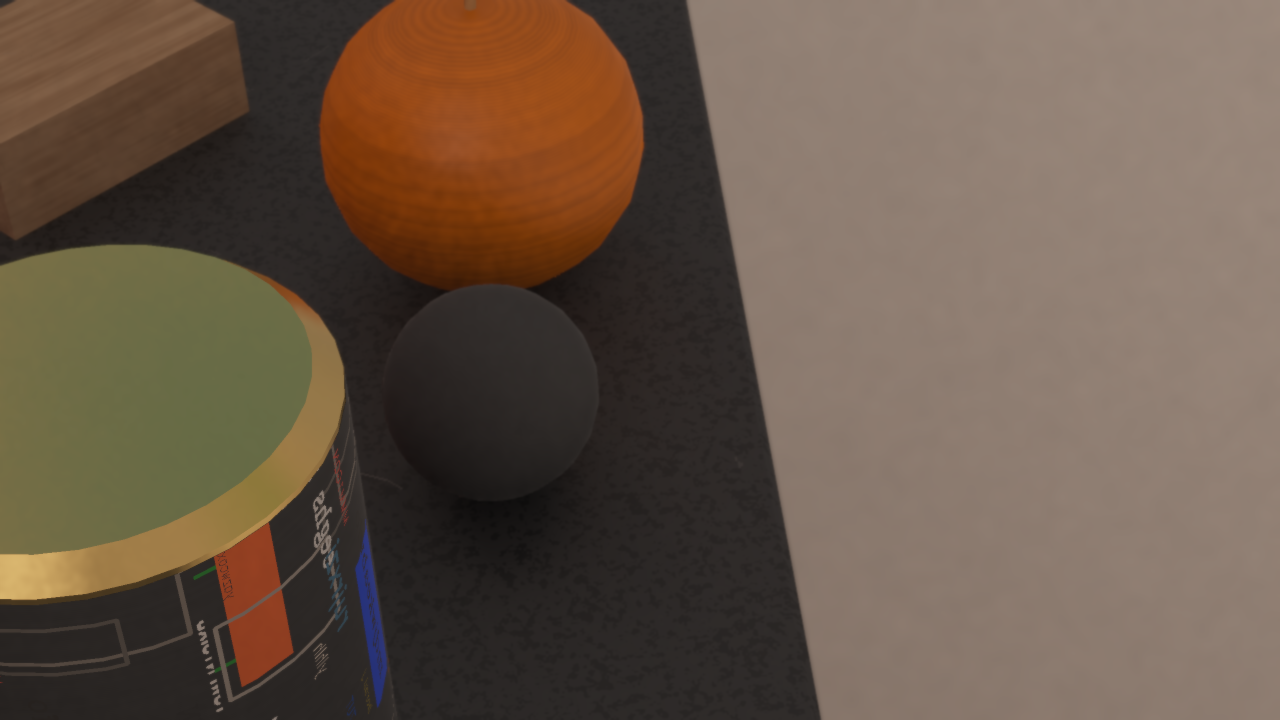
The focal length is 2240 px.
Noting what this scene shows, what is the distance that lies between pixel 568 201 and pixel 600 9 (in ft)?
0.462

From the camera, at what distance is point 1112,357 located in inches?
60.79

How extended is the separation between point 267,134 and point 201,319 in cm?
24.2

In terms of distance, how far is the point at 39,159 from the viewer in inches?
20.48

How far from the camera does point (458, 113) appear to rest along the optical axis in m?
0.459

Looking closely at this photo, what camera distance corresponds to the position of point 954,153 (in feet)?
5.706

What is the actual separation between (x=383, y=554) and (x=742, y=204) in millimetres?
1272

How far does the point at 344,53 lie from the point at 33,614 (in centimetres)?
22.0

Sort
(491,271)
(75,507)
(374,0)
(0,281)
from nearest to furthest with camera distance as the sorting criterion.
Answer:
(75,507) → (0,281) → (491,271) → (374,0)

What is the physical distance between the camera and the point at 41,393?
0.310 metres

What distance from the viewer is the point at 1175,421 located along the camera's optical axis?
1491 millimetres

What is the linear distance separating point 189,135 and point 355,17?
6.8 cm

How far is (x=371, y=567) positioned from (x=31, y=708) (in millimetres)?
57

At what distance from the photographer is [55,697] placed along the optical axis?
0.973ft

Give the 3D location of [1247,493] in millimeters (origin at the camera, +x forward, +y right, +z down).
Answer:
(1436, 389, 85)

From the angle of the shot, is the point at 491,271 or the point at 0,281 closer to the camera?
the point at 0,281

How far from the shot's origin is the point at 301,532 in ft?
0.995

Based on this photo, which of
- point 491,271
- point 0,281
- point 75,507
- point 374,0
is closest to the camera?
point 75,507

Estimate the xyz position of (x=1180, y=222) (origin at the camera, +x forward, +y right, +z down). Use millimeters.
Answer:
(1661, 400, -102)

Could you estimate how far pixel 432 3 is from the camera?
1.563 feet

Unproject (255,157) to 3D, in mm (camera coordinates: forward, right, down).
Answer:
(548, -94, -49)

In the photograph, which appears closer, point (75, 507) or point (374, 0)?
point (75, 507)
